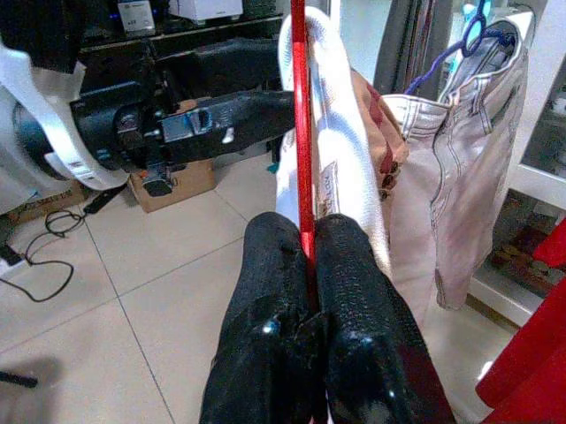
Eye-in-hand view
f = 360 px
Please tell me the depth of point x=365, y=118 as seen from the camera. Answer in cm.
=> 13.5 cm
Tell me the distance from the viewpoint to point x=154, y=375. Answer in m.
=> 0.936 m
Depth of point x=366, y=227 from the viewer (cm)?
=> 10.3 cm
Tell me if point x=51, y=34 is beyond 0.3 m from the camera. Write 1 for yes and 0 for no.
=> 0
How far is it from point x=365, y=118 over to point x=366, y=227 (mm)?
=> 51 mm
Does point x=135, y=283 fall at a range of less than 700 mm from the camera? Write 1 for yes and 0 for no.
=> 0
